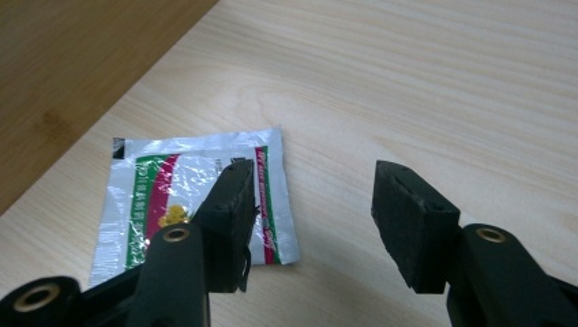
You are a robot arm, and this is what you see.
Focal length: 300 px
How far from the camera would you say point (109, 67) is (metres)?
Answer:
Point (109, 67) is at a depth of 0.162 m.
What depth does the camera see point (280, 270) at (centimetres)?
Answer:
The camera sees point (280, 270) at a depth of 12.5 cm.
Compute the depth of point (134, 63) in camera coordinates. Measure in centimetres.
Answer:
The range from the camera to point (134, 63) is 17.5 cm.
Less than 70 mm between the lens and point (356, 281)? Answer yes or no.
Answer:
No
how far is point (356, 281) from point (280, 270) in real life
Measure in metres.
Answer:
Going straight from point (280, 270) to point (356, 281) covers 0.032 m.
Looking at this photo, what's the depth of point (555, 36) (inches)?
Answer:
Looking through the camera, point (555, 36) is about 7.2 in away.
